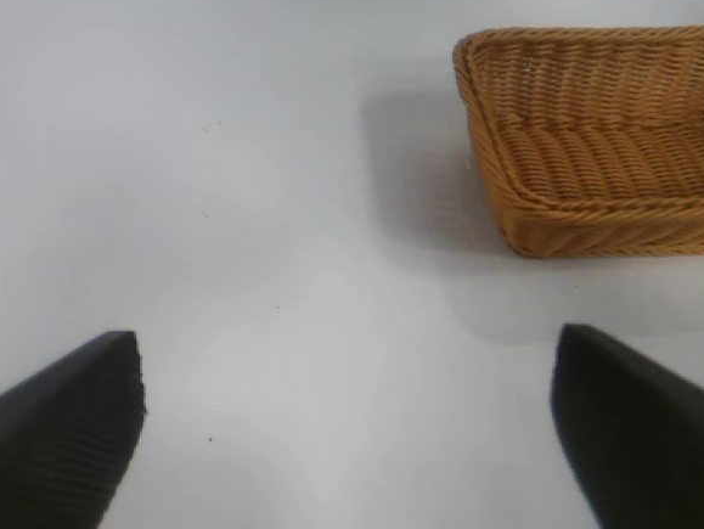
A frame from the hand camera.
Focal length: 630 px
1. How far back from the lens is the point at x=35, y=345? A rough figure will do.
40cm
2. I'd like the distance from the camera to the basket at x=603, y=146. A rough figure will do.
52cm
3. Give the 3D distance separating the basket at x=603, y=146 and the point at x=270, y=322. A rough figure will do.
32cm
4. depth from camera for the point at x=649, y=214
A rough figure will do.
37cm
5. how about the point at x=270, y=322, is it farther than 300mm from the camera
yep
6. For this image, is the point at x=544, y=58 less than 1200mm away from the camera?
yep
